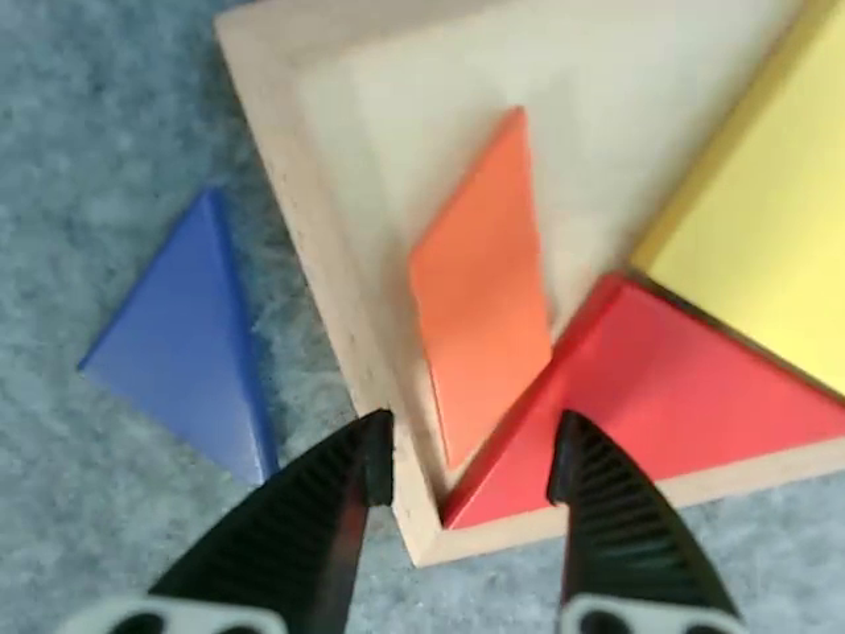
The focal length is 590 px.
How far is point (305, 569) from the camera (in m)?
0.084
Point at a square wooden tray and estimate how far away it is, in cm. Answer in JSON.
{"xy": [305, 252], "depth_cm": 11.3}
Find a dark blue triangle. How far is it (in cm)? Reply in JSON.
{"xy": [186, 344], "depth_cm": 12.0}
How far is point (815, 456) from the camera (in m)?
0.134
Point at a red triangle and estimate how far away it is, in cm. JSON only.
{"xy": [647, 398], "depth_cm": 12.6}
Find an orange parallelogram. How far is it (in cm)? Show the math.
Location: (482, 304)
Edges: (415, 298), (543, 284)
Size in the image = √((543 - 415)² + (298 - 284)²) = 129 px
Actual size ≈ 2.6 cm
Distance = focal length · actual size / size in the image = 590 · 2.6 / 129 = 11.9 cm
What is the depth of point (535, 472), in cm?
13.2
